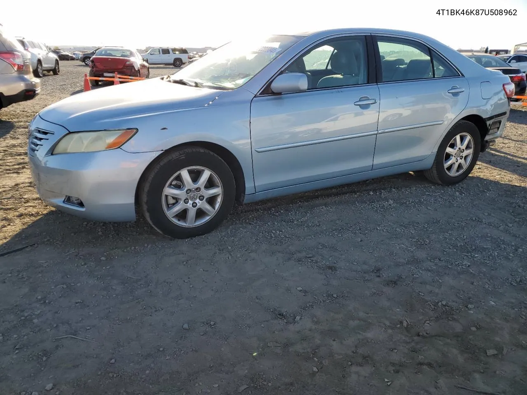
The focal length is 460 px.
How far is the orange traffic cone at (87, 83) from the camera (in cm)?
953.1
